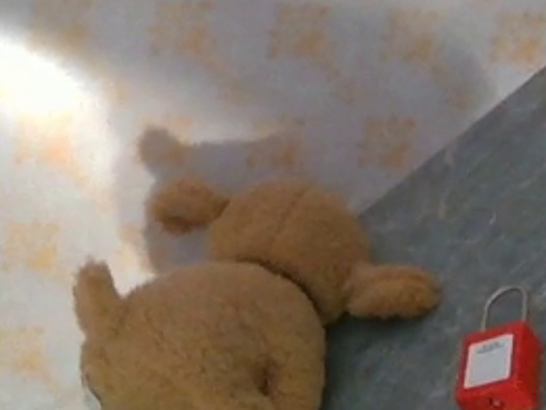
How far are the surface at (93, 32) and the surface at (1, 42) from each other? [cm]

7.1

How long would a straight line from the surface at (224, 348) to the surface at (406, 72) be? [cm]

31.3

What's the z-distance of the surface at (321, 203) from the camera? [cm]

60.3

